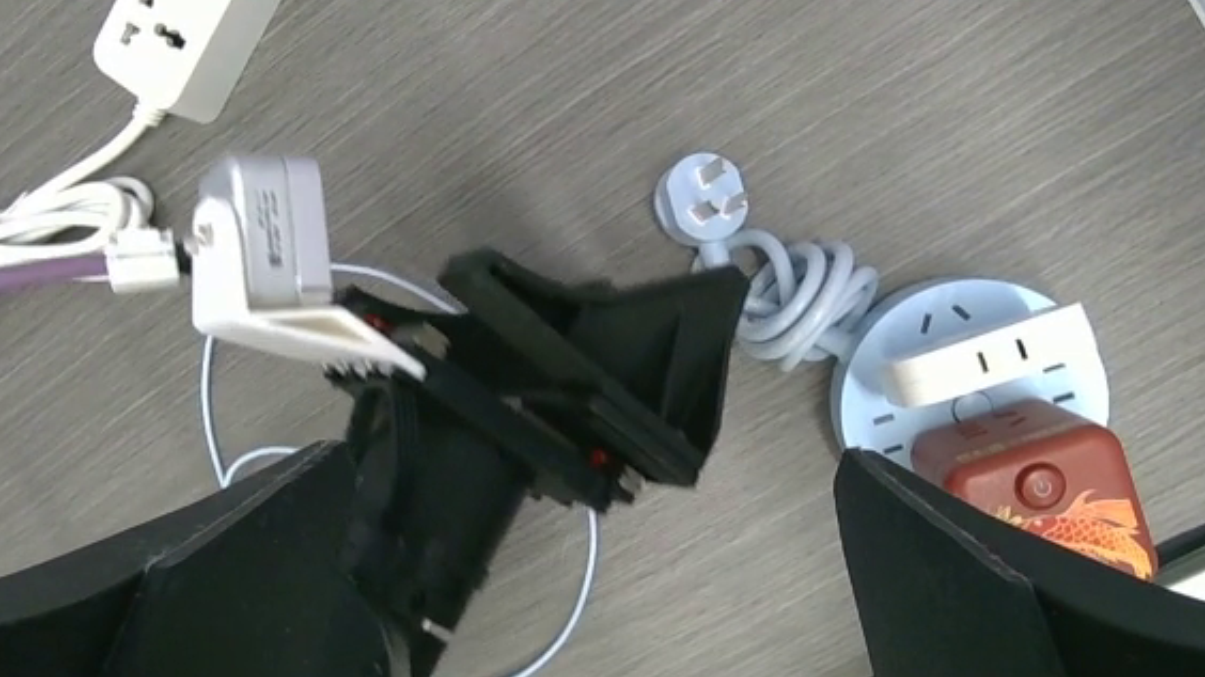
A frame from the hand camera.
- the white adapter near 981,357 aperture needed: 1.8cm.
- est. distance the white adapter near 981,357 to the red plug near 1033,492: 4.7cm.
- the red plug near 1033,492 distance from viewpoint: 26.6cm.
